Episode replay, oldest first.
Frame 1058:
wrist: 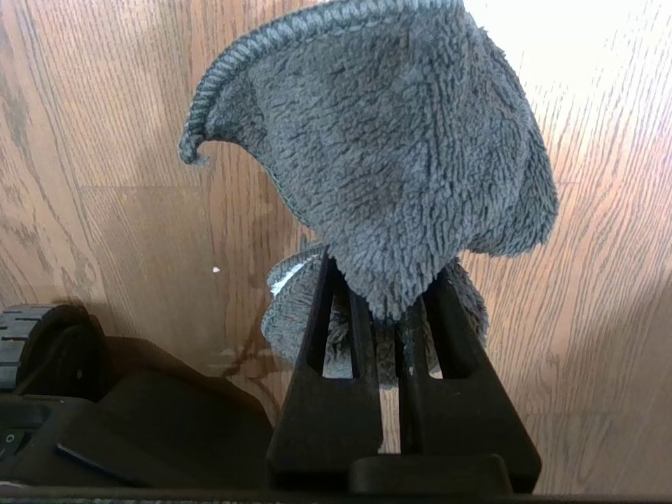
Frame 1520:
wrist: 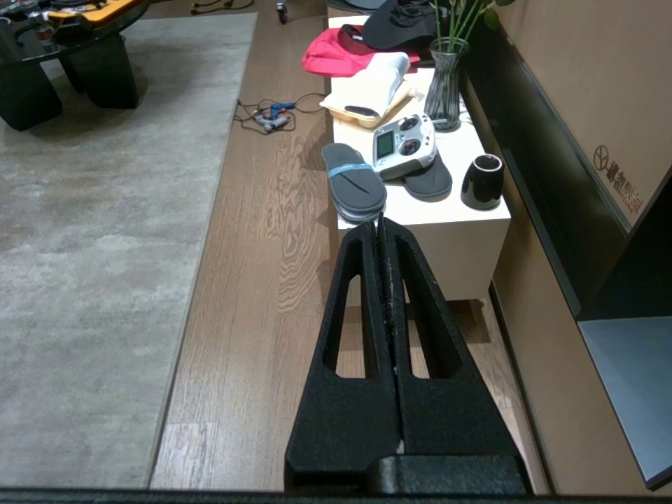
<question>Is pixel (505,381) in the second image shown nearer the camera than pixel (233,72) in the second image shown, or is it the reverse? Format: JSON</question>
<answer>{"value": "pixel (505,381) in the second image shown"}</answer>
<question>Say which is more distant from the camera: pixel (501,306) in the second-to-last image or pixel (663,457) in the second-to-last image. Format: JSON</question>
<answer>{"value": "pixel (663,457) in the second-to-last image"}</answer>
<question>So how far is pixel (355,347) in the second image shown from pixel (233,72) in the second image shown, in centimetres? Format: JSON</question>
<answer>{"value_cm": 164.7}</answer>
